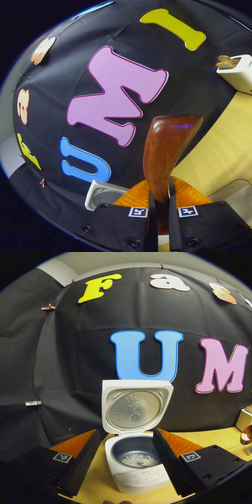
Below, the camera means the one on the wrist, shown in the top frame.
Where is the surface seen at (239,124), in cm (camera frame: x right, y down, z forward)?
(42.9, -1.4, 27.0)

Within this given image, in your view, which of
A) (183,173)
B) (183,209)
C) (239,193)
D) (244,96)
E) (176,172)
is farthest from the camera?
(176,172)

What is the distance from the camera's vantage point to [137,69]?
1.119 feet

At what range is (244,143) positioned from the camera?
0.691 ft

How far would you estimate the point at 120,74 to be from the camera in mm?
353

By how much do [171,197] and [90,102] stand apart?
0.403 m

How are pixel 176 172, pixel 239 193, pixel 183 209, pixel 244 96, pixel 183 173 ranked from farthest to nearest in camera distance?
pixel 176 172 > pixel 183 173 > pixel 244 96 > pixel 239 193 > pixel 183 209

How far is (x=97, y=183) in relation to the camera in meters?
0.357

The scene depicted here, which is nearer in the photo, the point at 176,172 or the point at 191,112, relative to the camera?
the point at 191,112

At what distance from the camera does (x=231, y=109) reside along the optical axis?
33.5 centimetres

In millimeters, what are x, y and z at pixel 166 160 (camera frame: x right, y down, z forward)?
(26, 27, 70)

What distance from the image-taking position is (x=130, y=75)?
1.156ft

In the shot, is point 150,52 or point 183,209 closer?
point 183,209

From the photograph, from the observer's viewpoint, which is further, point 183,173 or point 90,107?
point 183,173

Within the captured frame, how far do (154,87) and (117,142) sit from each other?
28.0 cm

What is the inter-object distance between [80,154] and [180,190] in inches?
19.68

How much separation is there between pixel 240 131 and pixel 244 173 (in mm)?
192

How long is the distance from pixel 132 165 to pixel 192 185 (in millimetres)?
303

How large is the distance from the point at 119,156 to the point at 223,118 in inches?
20.80

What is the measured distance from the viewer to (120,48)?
0.318m

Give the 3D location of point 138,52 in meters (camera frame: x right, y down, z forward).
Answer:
(0.022, -0.297, 0.317)

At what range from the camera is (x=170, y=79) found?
348mm

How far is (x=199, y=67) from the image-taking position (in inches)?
12.33
